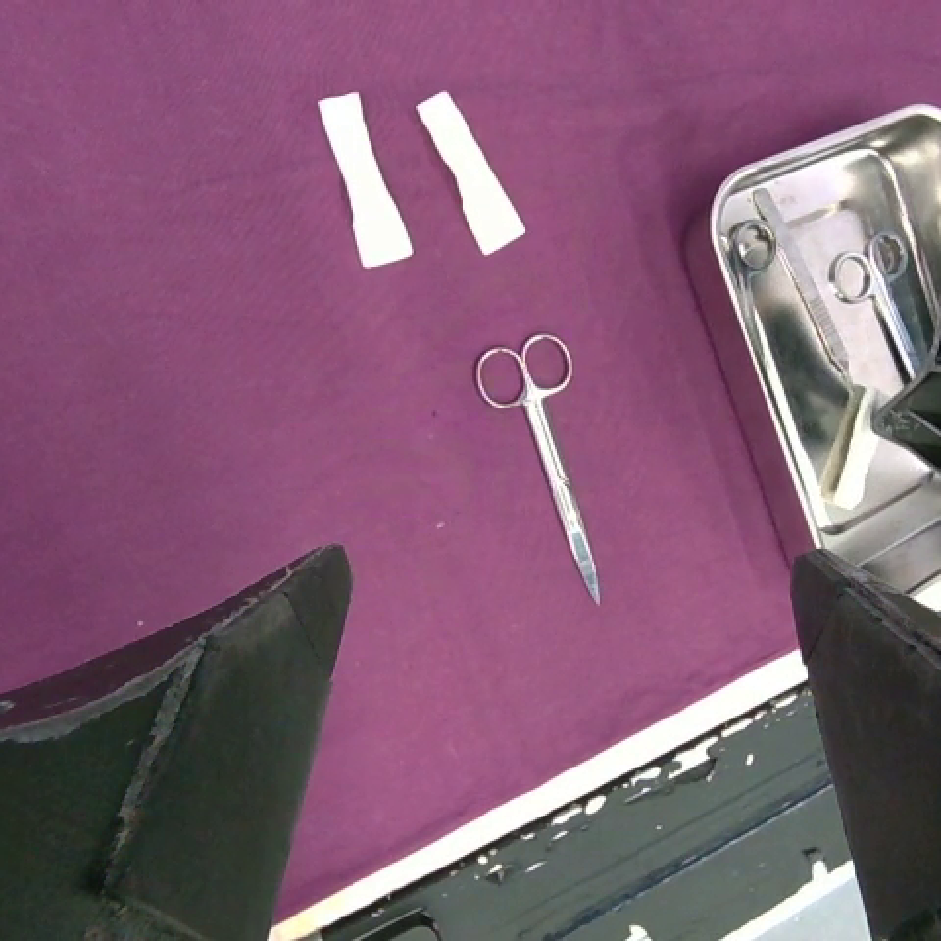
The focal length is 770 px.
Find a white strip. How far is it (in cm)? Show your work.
Pixel: (381, 230)
Endpoints: (334, 98), (389, 261)
Size in pixels = √((389 − 334)² + (261 − 98)²) = 172 px
Physical size ≈ 7.3 cm
Depth = focal length × physical size / size in pixels = 770 × 7.3 / 172 = 32.7 cm
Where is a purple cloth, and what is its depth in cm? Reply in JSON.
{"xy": [179, 393], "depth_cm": 32.5}
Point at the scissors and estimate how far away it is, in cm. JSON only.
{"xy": [532, 393], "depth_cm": 37.5}
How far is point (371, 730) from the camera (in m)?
0.364
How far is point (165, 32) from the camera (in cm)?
31.1
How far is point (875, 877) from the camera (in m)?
0.109
